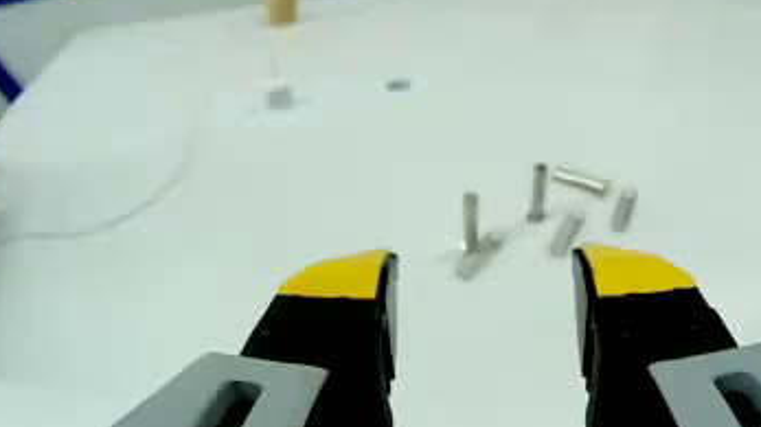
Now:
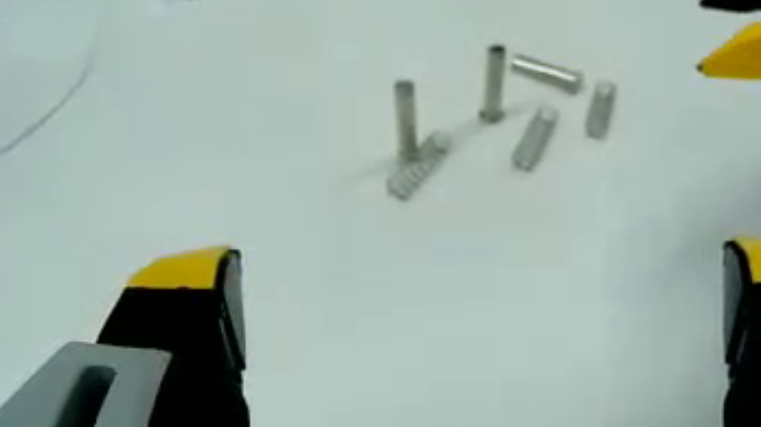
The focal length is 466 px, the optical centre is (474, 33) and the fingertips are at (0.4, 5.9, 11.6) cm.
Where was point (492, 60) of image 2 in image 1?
[537, 175]
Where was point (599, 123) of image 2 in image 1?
[622, 220]
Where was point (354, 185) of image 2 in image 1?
[426, 268]
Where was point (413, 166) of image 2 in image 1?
[474, 255]
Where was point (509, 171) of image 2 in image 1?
[549, 259]
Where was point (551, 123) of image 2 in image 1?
[581, 221]
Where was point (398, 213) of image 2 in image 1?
[463, 292]
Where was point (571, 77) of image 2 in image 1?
[600, 185]
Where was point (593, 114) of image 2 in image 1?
[617, 213]
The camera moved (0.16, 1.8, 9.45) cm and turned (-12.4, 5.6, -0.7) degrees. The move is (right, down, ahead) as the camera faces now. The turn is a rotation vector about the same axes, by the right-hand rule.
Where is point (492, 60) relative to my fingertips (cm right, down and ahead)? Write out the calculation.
In image 1: (537, 175)
Lens distortion: too large to triangulate
Depth by eye ≈ 30.2 cm
Right of the camera = (x − centre x) × depth / focal length = (492 − 474) × 30.2 / 466 = 1.2 cm
Down from the camera = (y − centre y) × depth / focal length = (60 − 33) × 30.2 / 466 = 1.7 cm
From the fingertips = (right, down, depth) − fingertips = (1.2, 1.7, 30.2) − (0.4, 5.9, 11.6) = (0.8, -4.2, 18.6) cm
Between the fingers? no
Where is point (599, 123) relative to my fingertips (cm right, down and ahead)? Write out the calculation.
In image 1: (622, 220)
Lens distortion: too large to triangulate
Depth by eye ≈ 32.0 cm
Right of the camera ≈ 8.9 cm
Down from the camera ≈ 6.4 cm
From the fingertips = (right, down, depth) − fingertips = (8.9, 6.4, 32.0) − (0.4, 5.9, 11.6) = (8.5, 0.5, 20.4) cm
Between the fingers? no
